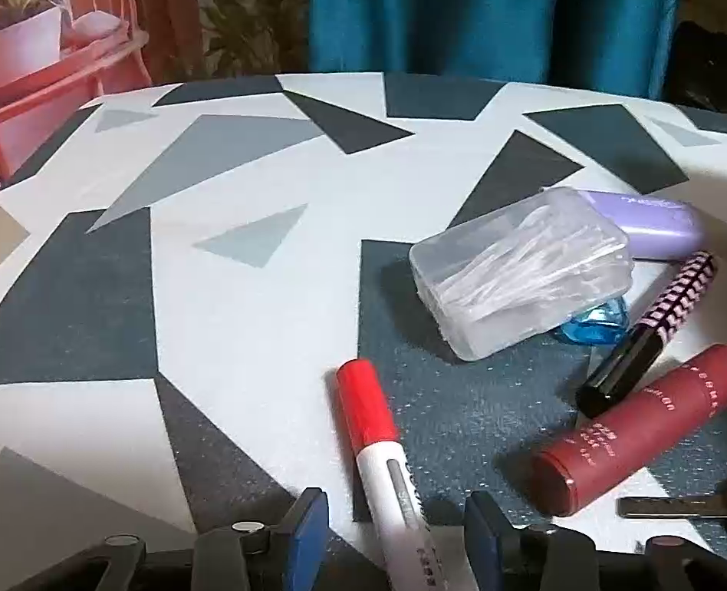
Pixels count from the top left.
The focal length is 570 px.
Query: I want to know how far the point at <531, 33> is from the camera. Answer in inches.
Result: 18.4
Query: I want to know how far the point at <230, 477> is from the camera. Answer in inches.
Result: 7.2
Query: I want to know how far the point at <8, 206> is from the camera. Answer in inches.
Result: 13.2
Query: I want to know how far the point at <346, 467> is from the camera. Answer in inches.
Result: 7.3
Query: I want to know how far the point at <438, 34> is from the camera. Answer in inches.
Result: 18.8
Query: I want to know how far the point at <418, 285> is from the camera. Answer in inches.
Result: 9.1
